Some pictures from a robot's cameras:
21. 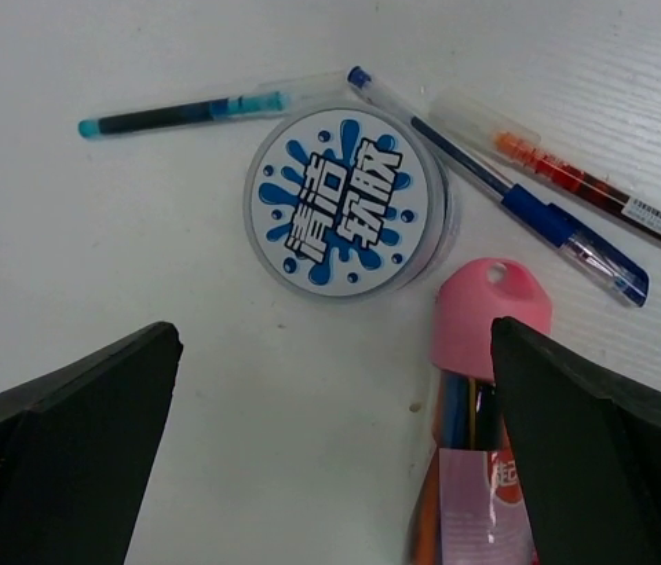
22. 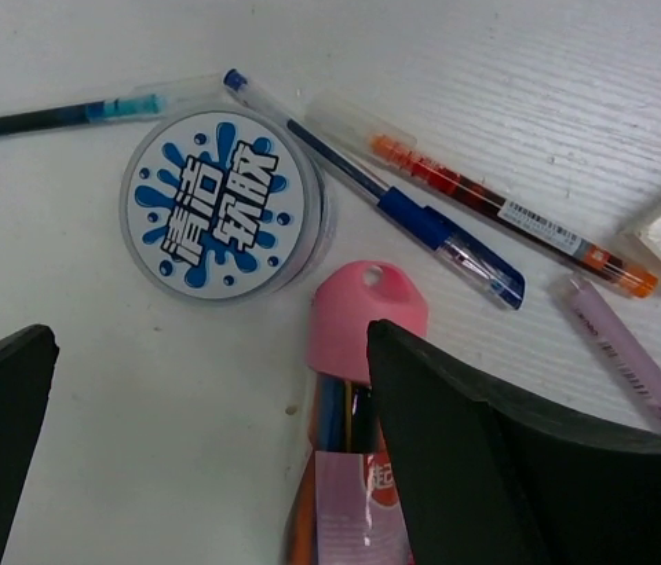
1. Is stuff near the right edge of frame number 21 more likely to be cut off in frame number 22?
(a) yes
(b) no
b
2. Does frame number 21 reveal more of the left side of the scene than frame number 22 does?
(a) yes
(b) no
a
